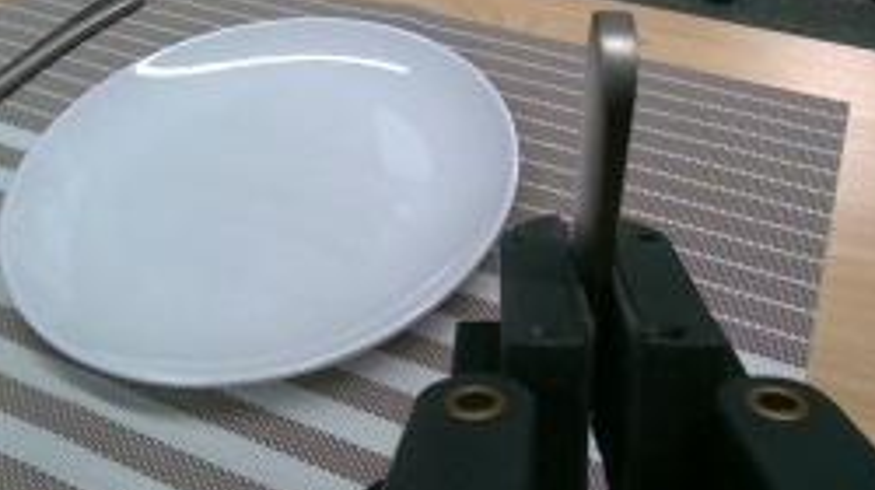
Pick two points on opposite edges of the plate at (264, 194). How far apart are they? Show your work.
Real size ≈ 19.7 cm
Edges: (3, 266), (516, 138)
Size in pixels = √((516 − 3)² + (266 − 138)²) = 529 px
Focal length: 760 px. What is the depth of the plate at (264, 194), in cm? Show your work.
Depth = focal length × real size ÷ size in pixels = 760 × 19.7 ÷ 529 = 28.3 cm
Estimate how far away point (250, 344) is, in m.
0.261
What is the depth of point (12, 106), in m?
0.362
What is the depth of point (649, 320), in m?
0.079
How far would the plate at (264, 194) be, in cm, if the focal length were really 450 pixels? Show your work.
Depth = focal length × real size ÷ size in pixels = 450 × 19.7 ÷ 529 = 16.8 cm
